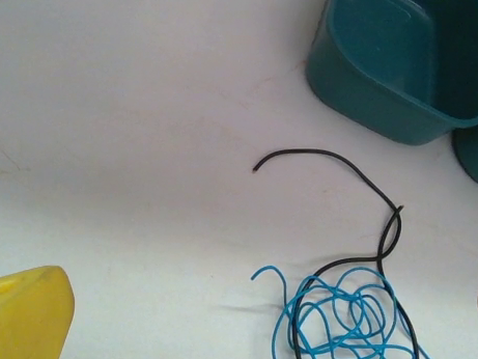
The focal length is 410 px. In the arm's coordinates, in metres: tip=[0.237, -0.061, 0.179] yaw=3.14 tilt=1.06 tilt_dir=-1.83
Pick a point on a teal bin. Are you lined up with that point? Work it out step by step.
Teal bin: pixel (397, 61)
Going straight down, the gripper lands at: (153, 345)
Error right in the image: about 0.216 m
Error up in the image: about 0.273 m
Image right, in the arm's axes = (cos(yaw), sin(yaw)) = (cos(3.14), sin(3.14)) = (-1.000, 0.002)
Image up, in the arm's axes = (-sin(yaw), cos(yaw)) = (-0.002, -1.000)
Move = error right * image right + error up * image up = 0.216 * (-1.000, 0.002) + 0.273 * (-0.002, -1.000) = (-0.217, -0.273) m
New position = tip + move = (0.237, -0.061) + (-0.217, -0.273) = (0.020, -0.334) m
Distance to move = sqrt((-0.217)^2 + (-0.273)^2) = 0.349 m
Lined up (within 0.02 m)? 0.349 >= 0.02, so no
